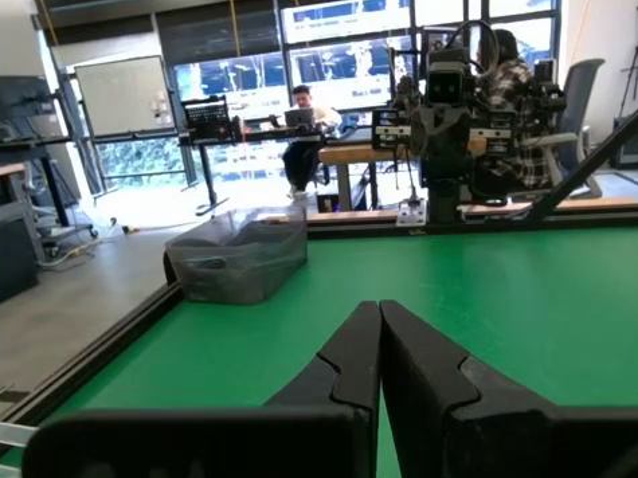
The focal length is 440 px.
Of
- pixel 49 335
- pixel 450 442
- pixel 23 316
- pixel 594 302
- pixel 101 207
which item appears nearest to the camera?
pixel 450 442

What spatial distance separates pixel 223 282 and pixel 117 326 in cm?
13.2

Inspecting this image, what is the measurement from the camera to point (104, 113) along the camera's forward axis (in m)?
4.549

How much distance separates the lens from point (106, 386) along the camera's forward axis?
0.428m

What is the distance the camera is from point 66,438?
3.6 cm

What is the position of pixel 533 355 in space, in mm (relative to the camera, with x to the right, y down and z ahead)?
(195, 106, 384)

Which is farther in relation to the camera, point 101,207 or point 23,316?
point 101,207

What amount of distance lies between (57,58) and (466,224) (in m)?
5.097

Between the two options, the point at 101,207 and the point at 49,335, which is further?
the point at 101,207

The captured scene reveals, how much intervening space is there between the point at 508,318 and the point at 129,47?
487.0cm

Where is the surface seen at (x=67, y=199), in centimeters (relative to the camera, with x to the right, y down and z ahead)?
(-249.3, -39.3, 441.1)

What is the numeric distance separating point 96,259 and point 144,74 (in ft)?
6.273

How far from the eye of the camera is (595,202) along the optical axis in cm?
73.6

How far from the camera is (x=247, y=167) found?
14.836 ft

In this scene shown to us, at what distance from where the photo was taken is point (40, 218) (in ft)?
13.828

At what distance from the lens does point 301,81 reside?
4233 millimetres

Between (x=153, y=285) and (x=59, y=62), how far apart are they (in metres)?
2.958

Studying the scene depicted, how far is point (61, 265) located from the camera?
3779 millimetres

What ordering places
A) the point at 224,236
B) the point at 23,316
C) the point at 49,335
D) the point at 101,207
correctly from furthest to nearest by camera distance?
the point at 101,207
the point at 23,316
the point at 49,335
the point at 224,236

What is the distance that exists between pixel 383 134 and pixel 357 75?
384.2 centimetres

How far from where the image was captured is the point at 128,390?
418 mm

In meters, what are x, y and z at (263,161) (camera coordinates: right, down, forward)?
(-0.556, -0.785, 4.476)

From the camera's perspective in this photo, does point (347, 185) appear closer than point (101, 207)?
Yes
